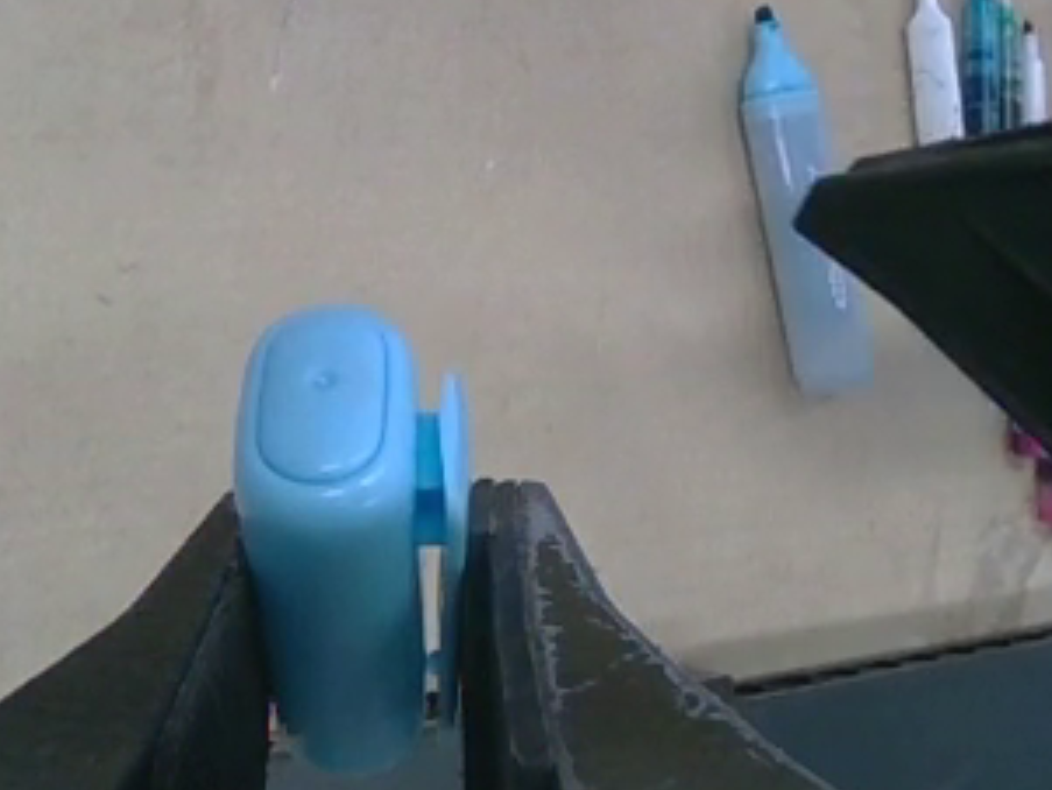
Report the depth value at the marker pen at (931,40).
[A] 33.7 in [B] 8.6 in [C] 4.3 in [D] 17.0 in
D
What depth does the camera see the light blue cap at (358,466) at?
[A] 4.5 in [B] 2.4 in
A
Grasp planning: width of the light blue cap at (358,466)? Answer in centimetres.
1.8 cm
